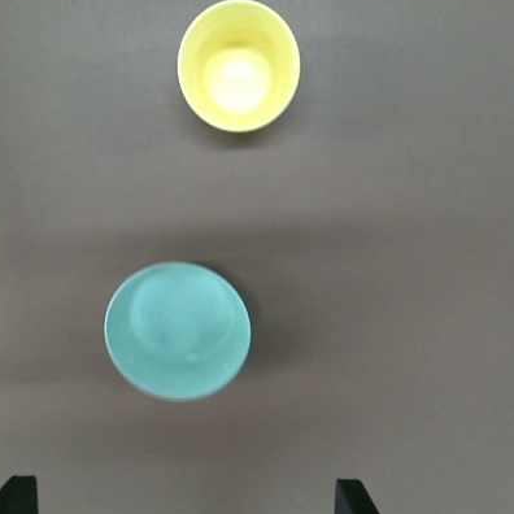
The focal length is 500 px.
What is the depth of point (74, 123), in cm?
40.2
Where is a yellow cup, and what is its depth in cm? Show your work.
Location: (238, 64)
Edge pixels: (178, 65), (299, 65)
Span in the image = 299 - 178 = 121 px
Actual span ≈ 8.1 cm
Depth = focal length × actual span / span in the image = 500 × 8.1 / 121 = 33.5 cm
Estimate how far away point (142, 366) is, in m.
0.45
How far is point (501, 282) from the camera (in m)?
0.44
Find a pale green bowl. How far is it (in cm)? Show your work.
Location: (178, 326)
Edge pixels: (105, 330), (249, 330)
Span in the image = 249 - 105 = 144 px
Actual span ≈ 12.4 cm
Depth = focal length × actual span / span in the image = 500 × 12.4 / 144 = 43.1 cm
